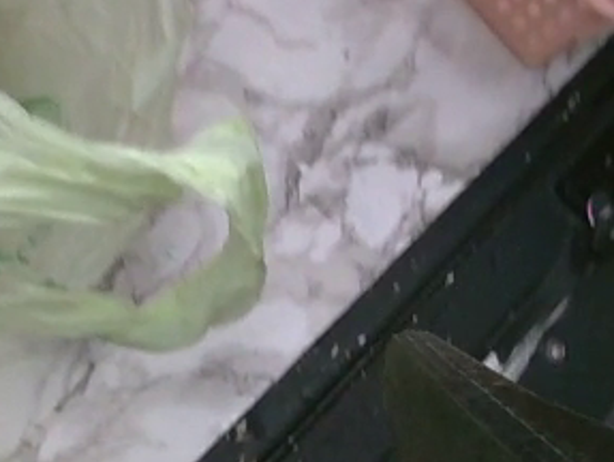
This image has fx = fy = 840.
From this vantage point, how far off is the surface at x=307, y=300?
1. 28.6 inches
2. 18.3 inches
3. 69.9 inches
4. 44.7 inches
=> 2
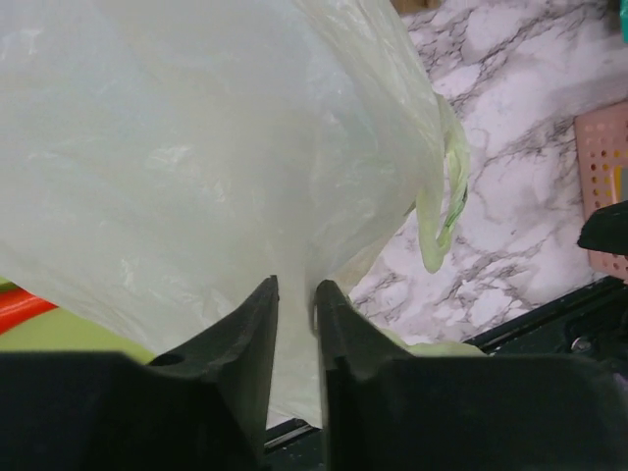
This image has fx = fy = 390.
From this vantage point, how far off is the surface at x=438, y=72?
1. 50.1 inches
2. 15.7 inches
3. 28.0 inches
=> 2
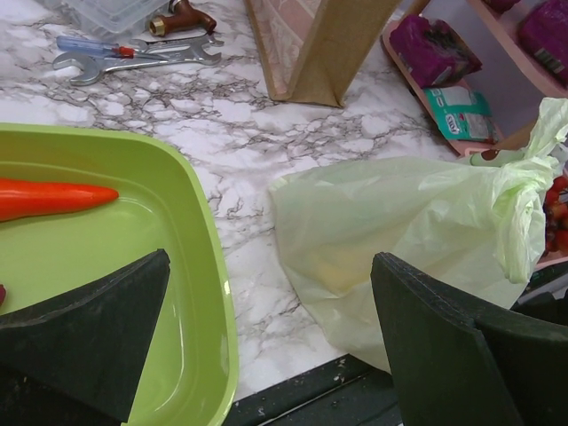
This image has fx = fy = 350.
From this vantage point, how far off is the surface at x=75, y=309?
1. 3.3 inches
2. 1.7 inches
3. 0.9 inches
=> 1
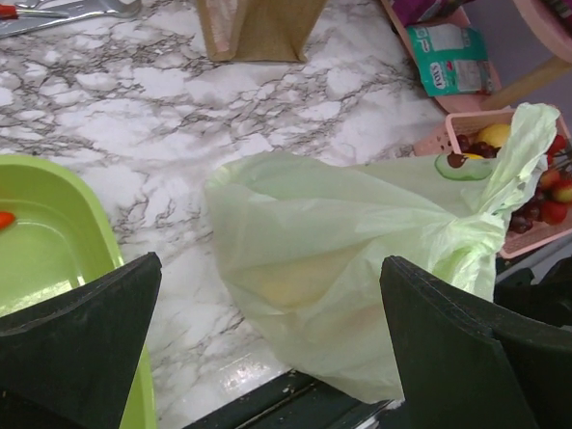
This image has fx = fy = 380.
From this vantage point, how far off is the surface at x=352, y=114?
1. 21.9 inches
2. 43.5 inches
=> 1
